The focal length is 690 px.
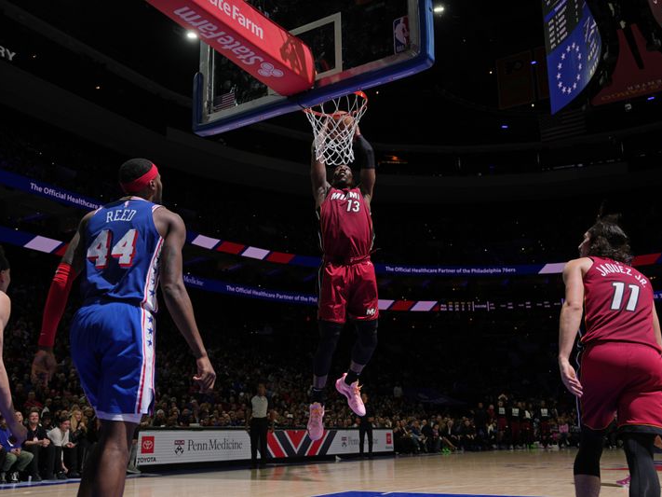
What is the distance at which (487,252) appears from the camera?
3201cm

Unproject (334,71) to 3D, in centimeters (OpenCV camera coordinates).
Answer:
(4, -175, 679)

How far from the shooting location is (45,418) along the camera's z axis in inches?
432

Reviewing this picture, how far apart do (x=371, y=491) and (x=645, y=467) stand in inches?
167

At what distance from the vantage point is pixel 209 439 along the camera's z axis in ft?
41.5

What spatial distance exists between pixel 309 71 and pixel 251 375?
1736cm

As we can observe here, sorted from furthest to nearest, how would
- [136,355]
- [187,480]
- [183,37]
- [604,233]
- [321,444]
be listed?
[183,37] → [321,444] → [187,480] → [604,233] → [136,355]

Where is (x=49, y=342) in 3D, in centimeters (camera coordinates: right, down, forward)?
(-141, 47, 345)

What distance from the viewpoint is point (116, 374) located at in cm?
305

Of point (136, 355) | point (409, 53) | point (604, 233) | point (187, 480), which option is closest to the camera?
point (136, 355)

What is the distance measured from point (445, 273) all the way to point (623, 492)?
23482 millimetres

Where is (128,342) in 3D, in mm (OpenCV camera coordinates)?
(-913, 423, 3095)

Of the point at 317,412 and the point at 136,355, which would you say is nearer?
the point at 136,355

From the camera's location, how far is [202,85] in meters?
7.48

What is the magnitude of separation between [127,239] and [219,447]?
1033 cm

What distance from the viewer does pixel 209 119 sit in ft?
24.2

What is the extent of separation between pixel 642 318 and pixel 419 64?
131 inches

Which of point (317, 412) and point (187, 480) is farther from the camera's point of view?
point (187, 480)

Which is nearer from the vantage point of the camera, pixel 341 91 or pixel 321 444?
pixel 341 91

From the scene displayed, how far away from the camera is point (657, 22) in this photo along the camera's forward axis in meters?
8.92

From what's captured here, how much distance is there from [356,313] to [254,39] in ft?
8.97

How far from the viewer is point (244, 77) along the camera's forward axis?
7.23 meters

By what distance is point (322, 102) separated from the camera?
22.8ft
